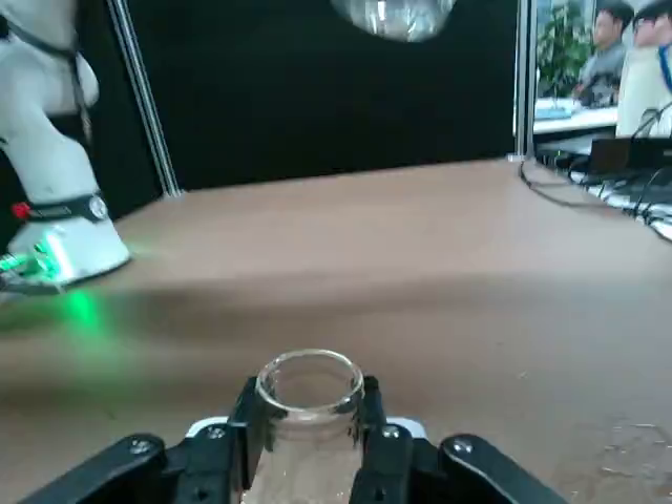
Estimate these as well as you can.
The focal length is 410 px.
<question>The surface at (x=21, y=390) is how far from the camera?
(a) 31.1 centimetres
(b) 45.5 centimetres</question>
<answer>(b)</answer>
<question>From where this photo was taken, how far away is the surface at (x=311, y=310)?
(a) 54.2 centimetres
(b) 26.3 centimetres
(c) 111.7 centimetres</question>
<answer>(a)</answer>
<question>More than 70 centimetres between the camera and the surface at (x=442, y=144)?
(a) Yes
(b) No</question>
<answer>(a)</answer>
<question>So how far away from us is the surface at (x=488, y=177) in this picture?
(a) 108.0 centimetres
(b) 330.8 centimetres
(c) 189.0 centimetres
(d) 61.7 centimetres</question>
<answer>(a)</answer>
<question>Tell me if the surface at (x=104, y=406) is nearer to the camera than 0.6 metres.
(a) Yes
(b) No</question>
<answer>(a)</answer>
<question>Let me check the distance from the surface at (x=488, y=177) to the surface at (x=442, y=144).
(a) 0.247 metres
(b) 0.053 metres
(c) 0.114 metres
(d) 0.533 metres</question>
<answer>(a)</answer>
